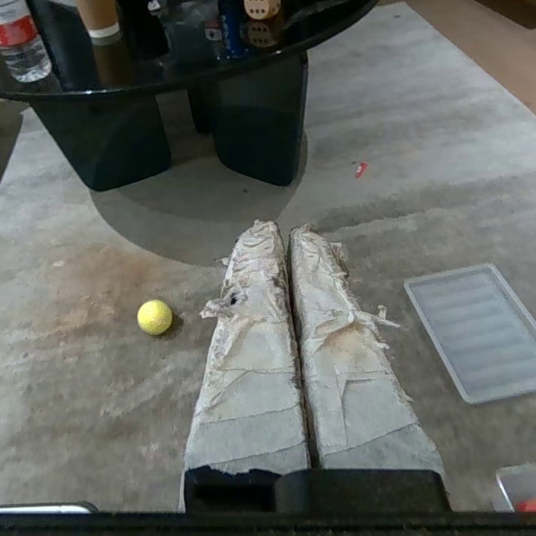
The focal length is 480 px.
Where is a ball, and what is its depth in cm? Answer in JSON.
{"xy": [155, 317], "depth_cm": 91.2}
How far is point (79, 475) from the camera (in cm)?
77.4
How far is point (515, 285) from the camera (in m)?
0.92
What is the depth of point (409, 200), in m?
1.12
